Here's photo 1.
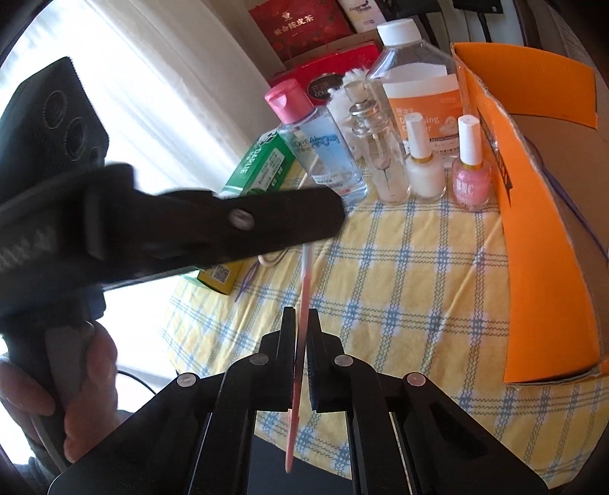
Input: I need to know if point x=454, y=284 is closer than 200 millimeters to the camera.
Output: Yes
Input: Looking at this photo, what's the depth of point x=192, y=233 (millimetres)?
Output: 48 millimeters
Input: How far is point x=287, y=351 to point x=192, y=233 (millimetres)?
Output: 61 millimeters
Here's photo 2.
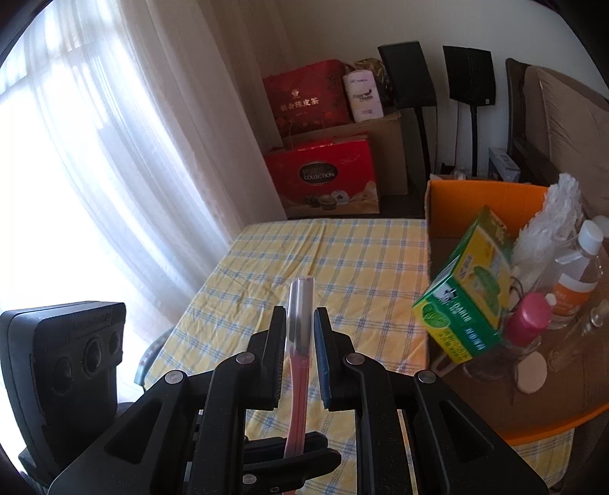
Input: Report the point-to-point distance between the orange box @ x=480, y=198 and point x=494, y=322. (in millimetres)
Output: 227 millimeters
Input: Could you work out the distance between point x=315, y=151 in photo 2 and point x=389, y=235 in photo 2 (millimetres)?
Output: 372 millimeters
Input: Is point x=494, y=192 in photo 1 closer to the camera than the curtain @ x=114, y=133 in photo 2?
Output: Yes
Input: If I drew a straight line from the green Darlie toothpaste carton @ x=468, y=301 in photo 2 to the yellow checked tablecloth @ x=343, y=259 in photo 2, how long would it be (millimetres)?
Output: 244 millimeters
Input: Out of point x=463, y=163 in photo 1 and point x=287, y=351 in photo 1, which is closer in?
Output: Point x=287, y=351 in photo 1
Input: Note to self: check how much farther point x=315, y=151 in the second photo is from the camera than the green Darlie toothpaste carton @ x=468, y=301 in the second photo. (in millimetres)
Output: 497 millimeters
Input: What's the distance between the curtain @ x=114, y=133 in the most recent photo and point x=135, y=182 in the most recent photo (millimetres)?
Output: 120 millimeters
